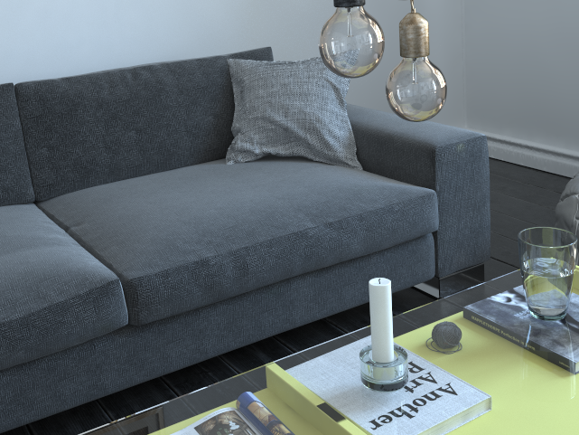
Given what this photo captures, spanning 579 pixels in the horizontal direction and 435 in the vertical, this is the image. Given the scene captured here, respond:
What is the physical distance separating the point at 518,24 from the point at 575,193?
1388 mm

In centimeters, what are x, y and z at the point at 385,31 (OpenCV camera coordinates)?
(44, -84, 356)

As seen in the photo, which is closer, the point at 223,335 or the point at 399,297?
the point at 223,335

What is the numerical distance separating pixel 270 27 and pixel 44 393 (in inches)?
74.2

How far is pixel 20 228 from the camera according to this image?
214 centimetres

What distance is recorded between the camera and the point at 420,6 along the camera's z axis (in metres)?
3.63

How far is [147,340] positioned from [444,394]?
998 centimetres

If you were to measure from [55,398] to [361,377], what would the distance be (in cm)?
85

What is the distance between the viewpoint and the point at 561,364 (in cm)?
1100

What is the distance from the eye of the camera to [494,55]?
3.70 m

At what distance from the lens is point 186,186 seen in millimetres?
2390

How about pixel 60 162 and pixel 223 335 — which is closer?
pixel 223 335

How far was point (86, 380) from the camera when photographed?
6.14ft

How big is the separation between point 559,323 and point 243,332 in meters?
9.89

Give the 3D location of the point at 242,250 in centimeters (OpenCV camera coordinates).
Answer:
(-12, 8, 200)

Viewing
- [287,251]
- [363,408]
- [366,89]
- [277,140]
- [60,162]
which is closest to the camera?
[287,251]

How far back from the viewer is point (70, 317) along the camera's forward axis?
1.77 metres

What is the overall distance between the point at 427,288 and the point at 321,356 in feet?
31.7

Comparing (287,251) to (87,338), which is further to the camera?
(287,251)

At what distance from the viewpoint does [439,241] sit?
2.40m

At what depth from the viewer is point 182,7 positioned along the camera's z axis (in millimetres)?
2987

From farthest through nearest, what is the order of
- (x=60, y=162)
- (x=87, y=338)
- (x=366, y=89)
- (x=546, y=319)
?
(x=366, y=89)
(x=60, y=162)
(x=87, y=338)
(x=546, y=319)

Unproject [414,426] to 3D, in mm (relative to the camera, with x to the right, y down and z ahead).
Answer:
(1652, 2747, 11321)
